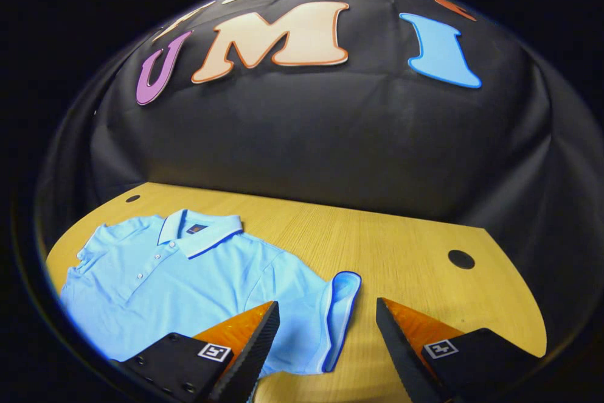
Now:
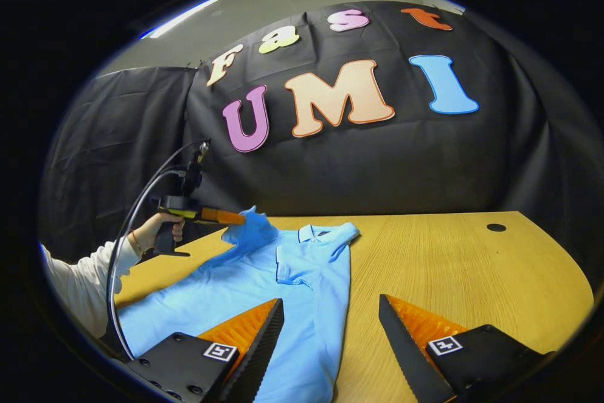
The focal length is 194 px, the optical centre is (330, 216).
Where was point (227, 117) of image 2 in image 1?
[143, 68]
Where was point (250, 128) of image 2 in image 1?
[155, 77]
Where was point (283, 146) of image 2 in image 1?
[180, 95]
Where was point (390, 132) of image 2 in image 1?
[333, 83]
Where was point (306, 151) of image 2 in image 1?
[203, 102]
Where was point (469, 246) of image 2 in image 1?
[424, 304]
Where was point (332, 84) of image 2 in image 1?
[272, 22]
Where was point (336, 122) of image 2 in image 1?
[252, 63]
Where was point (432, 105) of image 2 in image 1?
[411, 61]
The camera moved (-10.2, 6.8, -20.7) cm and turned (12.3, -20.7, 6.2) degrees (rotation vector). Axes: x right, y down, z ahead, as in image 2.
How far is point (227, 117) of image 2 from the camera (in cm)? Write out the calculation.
In image 1: (143, 68)
Lens distortion: too large to triangulate
Estimated depth ≈ 71.0 cm
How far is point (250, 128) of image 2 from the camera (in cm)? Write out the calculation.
In image 1: (155, 77)
Lens distortion: too large to triangulate
Estimated depth ≈ 69.2 cm
